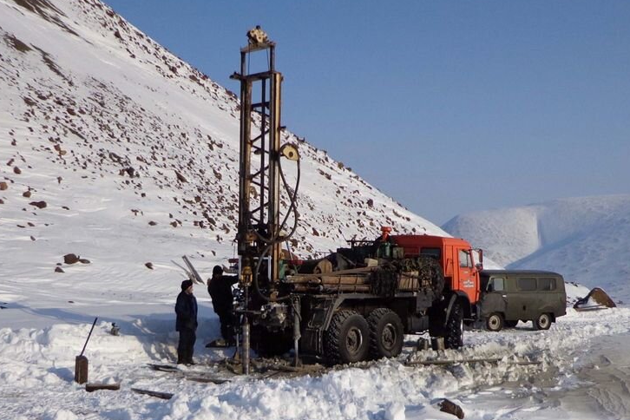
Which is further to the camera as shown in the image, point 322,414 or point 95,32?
point 95,32

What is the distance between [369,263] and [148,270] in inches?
416

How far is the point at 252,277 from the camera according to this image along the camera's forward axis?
1213 cm

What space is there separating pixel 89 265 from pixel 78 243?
2417 mm

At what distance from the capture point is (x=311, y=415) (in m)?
8.60

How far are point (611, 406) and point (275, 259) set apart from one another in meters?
5.78

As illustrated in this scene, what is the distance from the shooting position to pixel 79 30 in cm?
5327

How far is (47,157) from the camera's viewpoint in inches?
1176

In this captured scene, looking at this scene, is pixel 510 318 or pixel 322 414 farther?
pixel 510 318

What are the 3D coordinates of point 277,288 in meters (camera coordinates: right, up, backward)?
(-0.65, -1.37, -12.27)

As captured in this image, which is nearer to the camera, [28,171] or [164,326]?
[164,326]

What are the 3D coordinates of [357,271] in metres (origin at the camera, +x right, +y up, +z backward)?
(0.78, -1.14, -13.12)

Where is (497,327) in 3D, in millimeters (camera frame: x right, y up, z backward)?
(5406, -3478, -20683)

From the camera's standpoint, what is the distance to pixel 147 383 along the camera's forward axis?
10.2 m

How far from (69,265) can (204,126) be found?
26.4m

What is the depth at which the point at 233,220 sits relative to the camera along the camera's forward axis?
107ft

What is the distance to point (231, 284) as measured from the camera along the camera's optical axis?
12815mm

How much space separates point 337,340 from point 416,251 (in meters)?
4.72

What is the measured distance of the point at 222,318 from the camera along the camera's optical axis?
1294cm

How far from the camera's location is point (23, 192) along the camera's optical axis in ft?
85.8

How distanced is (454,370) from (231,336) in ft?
13.4

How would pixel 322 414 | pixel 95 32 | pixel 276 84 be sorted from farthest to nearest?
pixel 95 32 → pixel 276 84 → pixel 322 414

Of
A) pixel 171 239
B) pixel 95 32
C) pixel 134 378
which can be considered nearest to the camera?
pixel 134 378
